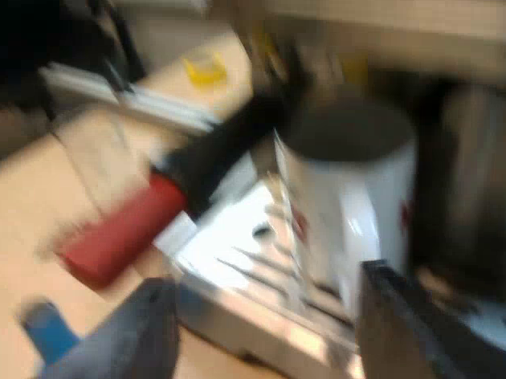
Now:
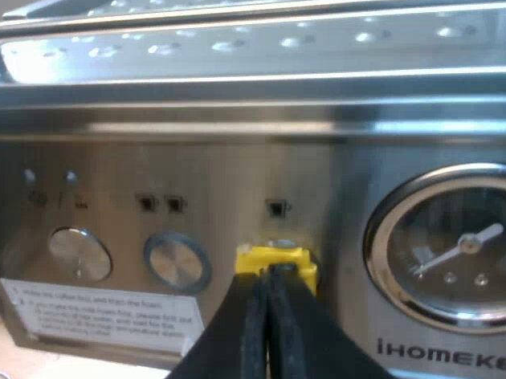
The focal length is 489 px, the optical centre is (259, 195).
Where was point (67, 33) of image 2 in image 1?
out of view
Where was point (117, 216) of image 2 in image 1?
out of view
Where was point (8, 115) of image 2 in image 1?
out of view
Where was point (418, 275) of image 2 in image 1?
out of view
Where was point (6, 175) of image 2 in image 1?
out of view
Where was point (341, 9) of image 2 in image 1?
out of view
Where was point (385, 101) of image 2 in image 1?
out of view
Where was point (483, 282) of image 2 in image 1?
out of view
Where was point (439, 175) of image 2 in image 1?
out of view
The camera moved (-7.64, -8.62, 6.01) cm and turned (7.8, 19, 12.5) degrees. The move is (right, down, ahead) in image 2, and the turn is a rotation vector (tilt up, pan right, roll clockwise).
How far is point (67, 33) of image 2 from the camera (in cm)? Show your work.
Match in image 1: out of view, so can't triangulate
Depth: about 16.6 cm
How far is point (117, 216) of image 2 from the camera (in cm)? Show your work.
Match in image 1: out of view, so can't triangulate
Depth: about 14.4 cm
